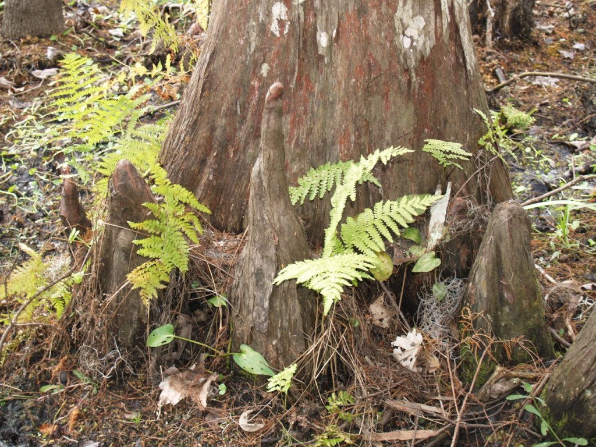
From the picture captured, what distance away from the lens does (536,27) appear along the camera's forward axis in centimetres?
665

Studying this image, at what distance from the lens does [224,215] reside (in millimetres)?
3393

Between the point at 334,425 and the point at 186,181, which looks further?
the point at 186,181

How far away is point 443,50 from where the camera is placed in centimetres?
322

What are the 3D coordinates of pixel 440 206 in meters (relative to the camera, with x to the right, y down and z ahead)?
(0.81, -0.10, 3.27)

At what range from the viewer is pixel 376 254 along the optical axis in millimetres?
3066

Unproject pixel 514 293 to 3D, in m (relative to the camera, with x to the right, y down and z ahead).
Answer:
(1.08, 0.35, 2.87)

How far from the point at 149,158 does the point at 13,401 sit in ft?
4.88

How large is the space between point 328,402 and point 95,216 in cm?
165

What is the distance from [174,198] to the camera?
306 cm

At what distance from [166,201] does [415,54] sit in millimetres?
1562

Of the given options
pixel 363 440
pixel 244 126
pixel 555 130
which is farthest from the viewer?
pixel 555 130

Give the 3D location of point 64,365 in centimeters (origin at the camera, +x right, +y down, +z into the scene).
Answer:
(-128, 78, 316)

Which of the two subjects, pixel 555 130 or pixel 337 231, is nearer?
pixel 337 231

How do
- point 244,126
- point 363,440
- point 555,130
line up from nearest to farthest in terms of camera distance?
point 363,440 < point 244,126 < point 555,130

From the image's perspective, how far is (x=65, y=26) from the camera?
6.63 meters

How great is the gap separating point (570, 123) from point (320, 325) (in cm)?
373

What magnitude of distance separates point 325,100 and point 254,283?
1.08 metres

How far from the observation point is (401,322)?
3.20 metres

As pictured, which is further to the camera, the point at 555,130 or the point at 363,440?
the point at 555,130

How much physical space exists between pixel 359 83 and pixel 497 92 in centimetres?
310

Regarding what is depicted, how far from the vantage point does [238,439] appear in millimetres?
2793

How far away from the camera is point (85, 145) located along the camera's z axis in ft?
11.2
